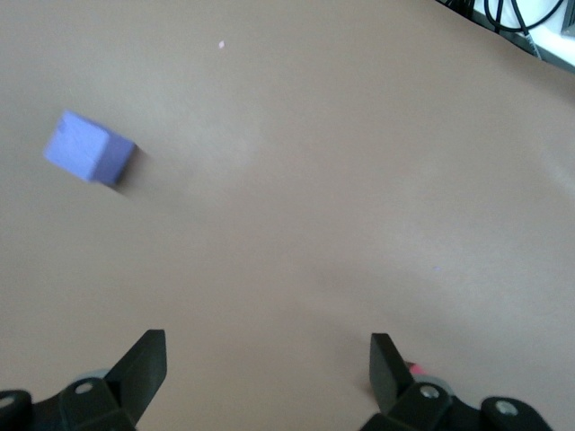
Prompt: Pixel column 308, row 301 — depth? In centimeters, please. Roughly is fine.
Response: Around 46 centimeters.

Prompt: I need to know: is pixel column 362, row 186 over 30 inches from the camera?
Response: No.

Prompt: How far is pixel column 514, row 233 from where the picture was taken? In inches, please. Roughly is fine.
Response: Around 18 inches.

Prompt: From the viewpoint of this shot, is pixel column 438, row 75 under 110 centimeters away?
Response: Yes.

